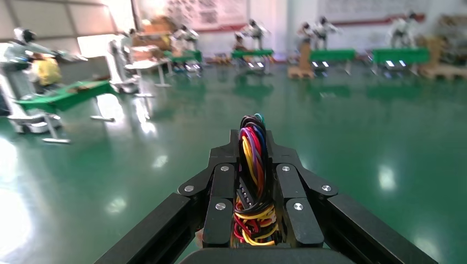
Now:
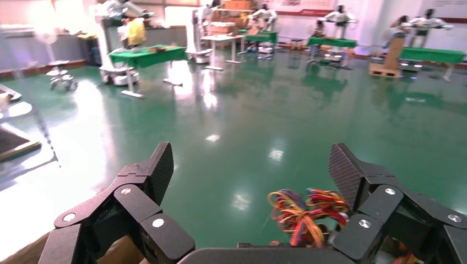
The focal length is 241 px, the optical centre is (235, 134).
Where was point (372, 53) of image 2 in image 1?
[288, 57]
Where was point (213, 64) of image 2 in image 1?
[142, 91]
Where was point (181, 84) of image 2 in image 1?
[112, 120]
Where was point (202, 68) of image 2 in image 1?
[132, 97]
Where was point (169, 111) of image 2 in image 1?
[104, 150]
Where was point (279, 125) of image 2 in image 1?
[217, 141]
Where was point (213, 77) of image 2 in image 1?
[145, 105]
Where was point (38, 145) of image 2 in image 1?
out of view
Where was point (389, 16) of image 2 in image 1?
[294, 24]
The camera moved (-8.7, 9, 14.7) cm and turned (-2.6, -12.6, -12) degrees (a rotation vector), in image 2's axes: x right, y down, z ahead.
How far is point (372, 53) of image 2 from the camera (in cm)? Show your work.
In image 1: (288, 57)
Lens distortion: small
Without the rotation = (288, 57) rotated by (2.6, 12.6, 12) degrees = (367, 58)
Parallax in x = 367 − 372 = -5 px, too small to triangulate
Estimated depth ≈ 607.9 cm
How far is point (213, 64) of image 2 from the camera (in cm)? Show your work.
In image 1: (142, 91)
Lens distortion: small
Without the rotation = (142, 91) rotated by (2.6, 12.6, 12) degrees = (209, 70)
Parallax in y = 70 − 64 = 6 px, too small to triangulate
Estimated depth ≈ 532.6 cm
